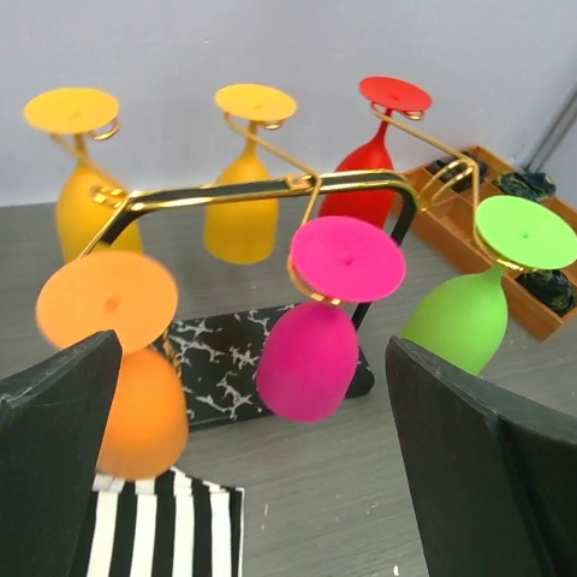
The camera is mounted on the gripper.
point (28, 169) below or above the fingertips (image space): above
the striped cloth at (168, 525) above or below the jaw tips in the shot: below
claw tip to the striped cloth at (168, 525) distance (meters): 0.372
